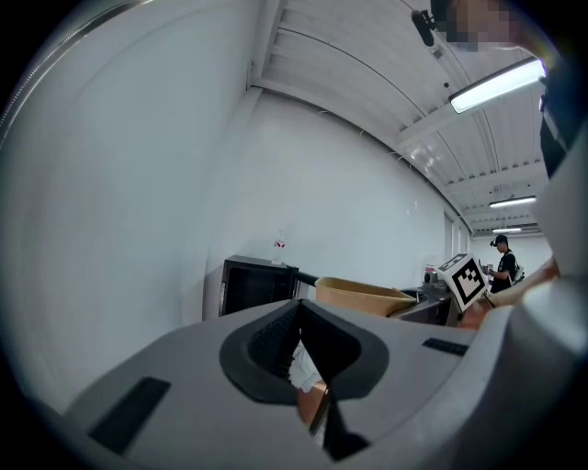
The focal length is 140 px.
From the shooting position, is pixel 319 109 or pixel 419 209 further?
pixel 419 209

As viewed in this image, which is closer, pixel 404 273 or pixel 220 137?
pixel 220 137

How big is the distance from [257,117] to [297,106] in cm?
49.7

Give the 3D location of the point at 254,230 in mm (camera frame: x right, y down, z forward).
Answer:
(-319, -22, 1029)

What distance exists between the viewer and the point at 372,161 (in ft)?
4.947

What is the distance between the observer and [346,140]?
1397 millimetres

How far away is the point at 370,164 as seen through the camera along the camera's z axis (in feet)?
4.886

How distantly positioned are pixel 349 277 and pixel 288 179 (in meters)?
1.086

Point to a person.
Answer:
[505, 264]

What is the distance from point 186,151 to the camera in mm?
538

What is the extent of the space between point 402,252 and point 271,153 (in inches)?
77.52

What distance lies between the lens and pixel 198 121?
0.541 metres

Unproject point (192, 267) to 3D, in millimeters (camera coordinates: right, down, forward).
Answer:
(-699, 230, 797)

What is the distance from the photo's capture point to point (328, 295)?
192 mm

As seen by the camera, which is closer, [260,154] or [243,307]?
[243,307]

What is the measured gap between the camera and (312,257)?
1.166 m

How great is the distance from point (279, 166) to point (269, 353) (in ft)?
4.099

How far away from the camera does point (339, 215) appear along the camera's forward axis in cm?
127.7
